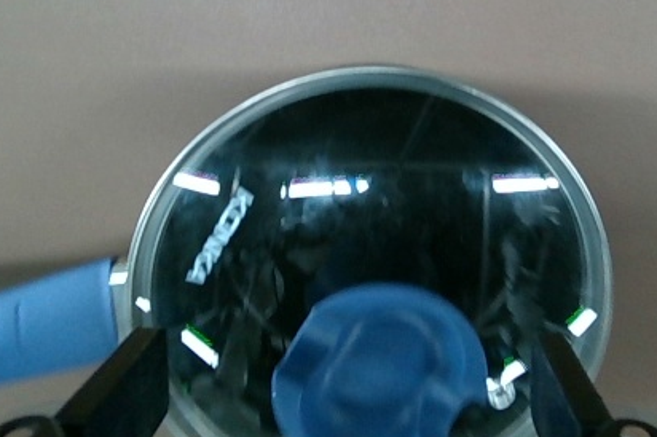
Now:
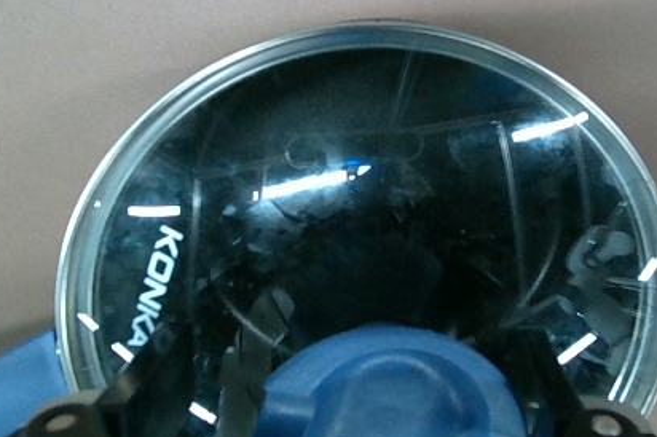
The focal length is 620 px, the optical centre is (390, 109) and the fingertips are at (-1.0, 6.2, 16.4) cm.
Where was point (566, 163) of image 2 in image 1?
[534, 216]
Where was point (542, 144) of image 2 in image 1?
[516, 198]
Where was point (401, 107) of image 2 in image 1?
[412, 144]
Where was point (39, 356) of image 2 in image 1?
[95, 285]
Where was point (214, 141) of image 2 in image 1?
[273, 142]
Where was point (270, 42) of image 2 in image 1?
[329, 70]
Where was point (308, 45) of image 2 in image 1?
[359, 78]
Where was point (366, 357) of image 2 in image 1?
[377, 306]
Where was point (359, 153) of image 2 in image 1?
[372, 175]
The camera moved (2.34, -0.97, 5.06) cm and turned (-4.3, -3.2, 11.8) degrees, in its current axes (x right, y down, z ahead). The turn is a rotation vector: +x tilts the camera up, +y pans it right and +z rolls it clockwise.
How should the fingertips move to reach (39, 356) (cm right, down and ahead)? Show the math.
Match in image 1: (95, 285)
Lens distortion: small
Corrected for the turn = (95, 285) rotated by (4.3, 3.2, -11.8) degrees = (177, 283)
Disparity in x = 177 - 39 = 138 px
Pixels from centre = 177 - 390 = -213 px
Depth = (focal length * move right - pixels from centre * move ahead) / disparity = (620 * 2.34 - (-213) * 5.06) / 138 = (1450.8 - (-1077.78)) / 138 = 2528.58 / 138 = 18.3 cm
Right of the camera: about -10.5 cm
Down from the camera: about 7.4 cm
Offset = (right, down, depth) - fingertips = (-10.5, 7.4, 18.3) - (-1.0, 6.2, 16.4) = (-9.5, 1.2, 1.9) cm
Would closing now pinch that exact spot? no
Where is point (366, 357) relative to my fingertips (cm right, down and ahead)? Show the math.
Match in image 1: (377, 306)
Lens distortion: small
Corrected for the turn = (377, 306) rotated by (4.3, 3.2, -11.8) degrees = (446, 252)
Disparity in y = 252 - 357 = -105 px
Pixels from centre = 252 - 109 = 143 px
Depth = (focal length * move down - pixels from centre * move ahead) / disparity = (620 * (-0.97) - 143 * 5.06) / (-105) = (-601.4 - 723.58) / (-105) = -1324.98 / (-105) = 12.6 cm
Right of the camera = (x - centre x) * depth / focal length = (366 - 390) * 12.6 / 620 = -0.5 cm
Down from the camera = (y - centre y) * depth / focal length = (357 - 109) * 12.6 / 620 = 5.0 cm
Offset = (right, down, depth) - fingertips = (-0.5, 5.0, 12.6) - (-1.0, 6.2, 16.4) = (0.5, -1.2, -3.8) cm
Would closing now pinch that exact spot? maybe
